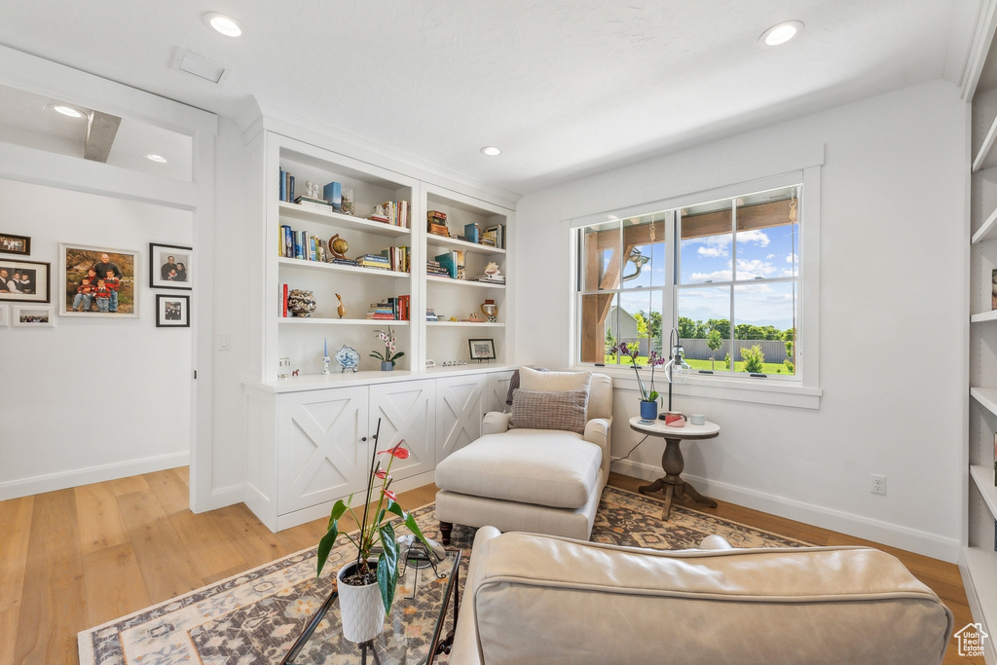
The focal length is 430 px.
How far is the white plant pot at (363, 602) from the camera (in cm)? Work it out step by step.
Edge pixels: (354, 561), (365, 642)
True span ≈ 20.5 cm
Span in the image = √((365 − 354)² + (642 − 561)²) = 82 px
Distance = focal length × true span / span in the image = 430 × 20.5 / 82 = 107.5 cm
